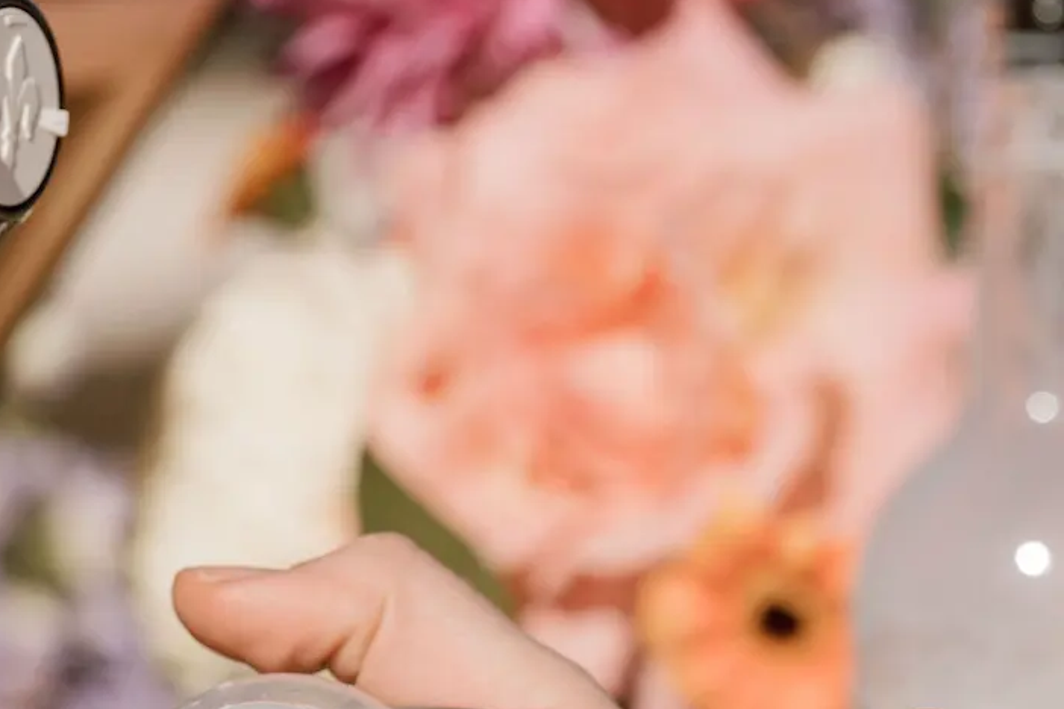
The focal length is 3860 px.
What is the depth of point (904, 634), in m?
0.68
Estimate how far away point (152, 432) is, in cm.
81.8
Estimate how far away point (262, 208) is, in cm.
81.7
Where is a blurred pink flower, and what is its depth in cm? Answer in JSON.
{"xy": [666, 306], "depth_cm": 77.4}
